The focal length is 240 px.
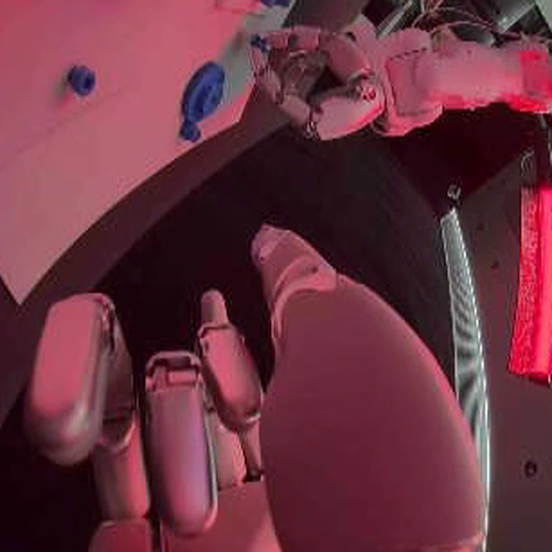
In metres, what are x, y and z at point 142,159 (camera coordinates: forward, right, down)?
(0.240, -0.145, -0.109)

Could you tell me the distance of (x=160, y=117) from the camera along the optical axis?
22.4cm

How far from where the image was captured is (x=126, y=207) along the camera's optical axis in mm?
263

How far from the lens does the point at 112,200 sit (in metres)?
0.23

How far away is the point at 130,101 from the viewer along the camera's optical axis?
169 mm

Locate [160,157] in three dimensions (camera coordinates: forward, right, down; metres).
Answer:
(0.272, -0.139, -0.121)

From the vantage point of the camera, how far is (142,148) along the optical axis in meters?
0.23

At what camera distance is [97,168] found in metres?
0.18

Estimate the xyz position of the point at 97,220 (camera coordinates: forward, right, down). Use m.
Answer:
(0.219, -0.187, -0.055)

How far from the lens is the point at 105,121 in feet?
0.51

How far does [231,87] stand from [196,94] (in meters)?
0.09

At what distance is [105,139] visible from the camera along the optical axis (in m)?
0.17

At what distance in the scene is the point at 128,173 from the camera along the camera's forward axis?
229 millimetres
